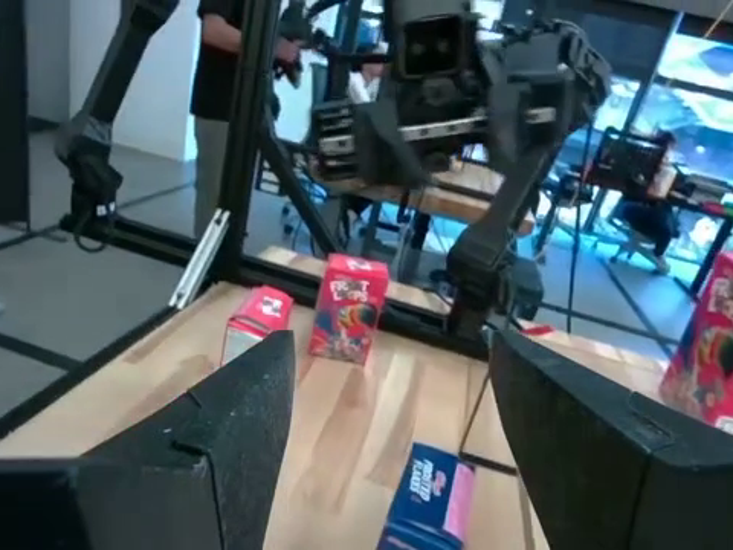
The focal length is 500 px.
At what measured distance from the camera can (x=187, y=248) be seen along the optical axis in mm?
818

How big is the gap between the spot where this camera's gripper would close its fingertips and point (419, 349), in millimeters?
599

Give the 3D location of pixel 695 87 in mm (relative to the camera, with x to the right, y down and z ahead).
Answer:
(2707, -1539, 4153)

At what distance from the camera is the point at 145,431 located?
0.212 feet

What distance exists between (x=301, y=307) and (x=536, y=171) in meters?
0.374

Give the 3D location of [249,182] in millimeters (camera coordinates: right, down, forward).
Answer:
(-169, -134, 724)

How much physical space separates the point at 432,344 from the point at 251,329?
0.362 meters

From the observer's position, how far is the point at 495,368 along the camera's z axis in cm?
10.5

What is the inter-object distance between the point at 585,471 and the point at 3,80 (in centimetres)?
337.5

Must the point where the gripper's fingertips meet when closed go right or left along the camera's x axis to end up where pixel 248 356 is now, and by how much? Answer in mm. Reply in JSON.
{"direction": "left", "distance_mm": 30}

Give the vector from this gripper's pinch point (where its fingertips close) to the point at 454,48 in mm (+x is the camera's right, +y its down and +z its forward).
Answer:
(52, -173, 233)

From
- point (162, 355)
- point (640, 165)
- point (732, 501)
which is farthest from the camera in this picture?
point (640, 165)

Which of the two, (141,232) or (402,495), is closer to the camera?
(402,495)

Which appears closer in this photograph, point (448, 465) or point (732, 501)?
point (732, 501)

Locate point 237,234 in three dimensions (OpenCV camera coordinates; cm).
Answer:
(-19.5, -6.1, 75.3)

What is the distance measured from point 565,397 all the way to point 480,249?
59.8 centimetres

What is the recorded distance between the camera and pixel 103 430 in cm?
43.1

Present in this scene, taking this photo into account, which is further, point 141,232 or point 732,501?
point 141,232

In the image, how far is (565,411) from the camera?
77mm

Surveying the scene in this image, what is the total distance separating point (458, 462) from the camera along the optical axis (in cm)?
31.3

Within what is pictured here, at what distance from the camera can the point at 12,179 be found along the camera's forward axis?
2817 mm

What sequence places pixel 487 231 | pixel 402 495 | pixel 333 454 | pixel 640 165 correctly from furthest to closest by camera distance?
pixel 640 165, pixel 487 231, pixel 333 454, pixel 402 495

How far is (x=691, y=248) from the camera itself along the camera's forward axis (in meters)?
4.055

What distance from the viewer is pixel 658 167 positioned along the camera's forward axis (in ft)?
12.168

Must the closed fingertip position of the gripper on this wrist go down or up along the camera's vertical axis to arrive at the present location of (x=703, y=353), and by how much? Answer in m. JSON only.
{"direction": "down", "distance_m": 0.037}

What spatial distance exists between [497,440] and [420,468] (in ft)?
0.897
